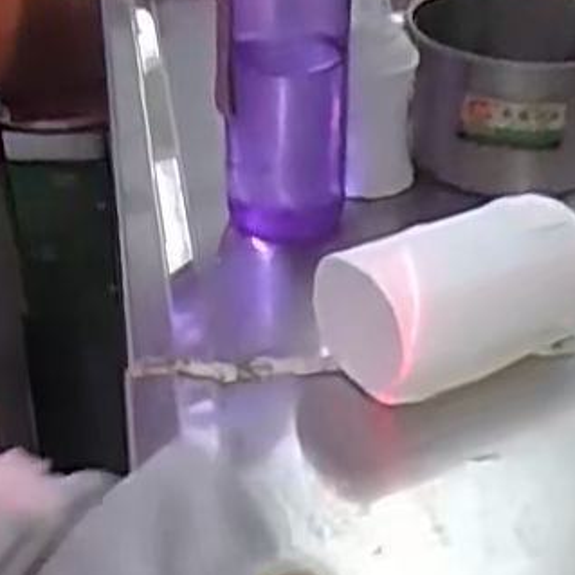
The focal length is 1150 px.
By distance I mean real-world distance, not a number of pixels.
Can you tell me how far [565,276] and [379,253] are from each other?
0.099 metres

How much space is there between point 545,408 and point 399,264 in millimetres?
104

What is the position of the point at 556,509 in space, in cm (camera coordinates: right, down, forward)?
(13.5, 11.1, 57.2)

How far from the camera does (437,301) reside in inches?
22.98

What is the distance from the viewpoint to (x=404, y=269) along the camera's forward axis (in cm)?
57.7

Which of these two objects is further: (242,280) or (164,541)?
(242,280)

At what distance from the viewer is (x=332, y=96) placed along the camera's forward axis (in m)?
0.662

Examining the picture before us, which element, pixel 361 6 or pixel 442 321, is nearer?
pixel 442 321

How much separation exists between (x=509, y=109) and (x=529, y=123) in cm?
1.9

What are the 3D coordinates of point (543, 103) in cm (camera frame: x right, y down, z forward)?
(15.0, -10.7, 68.5)

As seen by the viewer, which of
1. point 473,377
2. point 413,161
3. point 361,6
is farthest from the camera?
point 413,161

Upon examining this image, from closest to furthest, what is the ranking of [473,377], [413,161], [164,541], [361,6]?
[164,541], [473,377], [361,6], [413,161]

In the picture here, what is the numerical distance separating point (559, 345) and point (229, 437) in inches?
6.90

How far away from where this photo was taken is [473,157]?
72.0 cm

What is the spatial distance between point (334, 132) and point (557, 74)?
132 millimetres

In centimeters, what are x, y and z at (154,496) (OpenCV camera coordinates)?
(-2.9, 4.6, 25.1)

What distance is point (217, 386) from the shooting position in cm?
56.9

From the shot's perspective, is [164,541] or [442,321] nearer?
[164,541]

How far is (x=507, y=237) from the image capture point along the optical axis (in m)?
0.581

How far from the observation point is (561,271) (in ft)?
1.932

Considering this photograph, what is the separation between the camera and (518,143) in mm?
709

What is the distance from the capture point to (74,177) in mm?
2104

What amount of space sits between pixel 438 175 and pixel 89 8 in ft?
3.235
